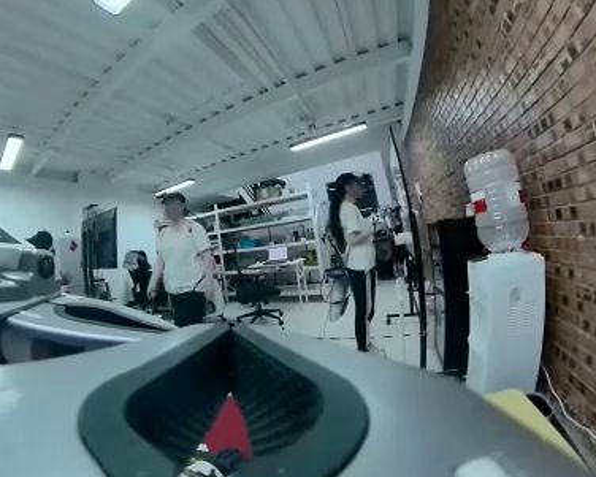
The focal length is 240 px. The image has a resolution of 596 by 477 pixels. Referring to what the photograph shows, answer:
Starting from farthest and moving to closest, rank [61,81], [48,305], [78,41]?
[61,81] > [78,41] > [48,305]

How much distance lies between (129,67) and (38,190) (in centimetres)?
329.2

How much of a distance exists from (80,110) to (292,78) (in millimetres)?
2533

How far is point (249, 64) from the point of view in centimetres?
207.0

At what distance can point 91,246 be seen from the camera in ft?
7.163

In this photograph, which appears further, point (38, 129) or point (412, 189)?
point (412, 189)

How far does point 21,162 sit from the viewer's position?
7.033 ft

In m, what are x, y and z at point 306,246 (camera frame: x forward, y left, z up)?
(4.275, -0.156, -0.139)

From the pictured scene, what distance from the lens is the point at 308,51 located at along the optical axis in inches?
81.68

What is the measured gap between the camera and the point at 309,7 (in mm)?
1516

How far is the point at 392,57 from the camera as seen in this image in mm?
2153

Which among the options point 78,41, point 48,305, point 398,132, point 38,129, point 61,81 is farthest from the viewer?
point 398,132

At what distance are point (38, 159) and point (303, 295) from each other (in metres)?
5.142

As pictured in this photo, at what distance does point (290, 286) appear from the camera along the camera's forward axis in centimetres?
418.6

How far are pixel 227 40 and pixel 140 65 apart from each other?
0.842 meters

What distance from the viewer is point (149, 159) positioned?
10.861ft

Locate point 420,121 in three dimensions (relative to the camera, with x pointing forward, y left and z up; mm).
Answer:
(2670, -1553, 1352)

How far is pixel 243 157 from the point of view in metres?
4.351

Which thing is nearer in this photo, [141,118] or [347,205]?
[347,205]

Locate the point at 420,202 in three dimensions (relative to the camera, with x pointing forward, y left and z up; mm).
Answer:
(3906, -2048, 554)

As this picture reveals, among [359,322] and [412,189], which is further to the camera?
[412,189]

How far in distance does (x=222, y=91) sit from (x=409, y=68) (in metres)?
2.221

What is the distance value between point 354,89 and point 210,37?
82.86 inches
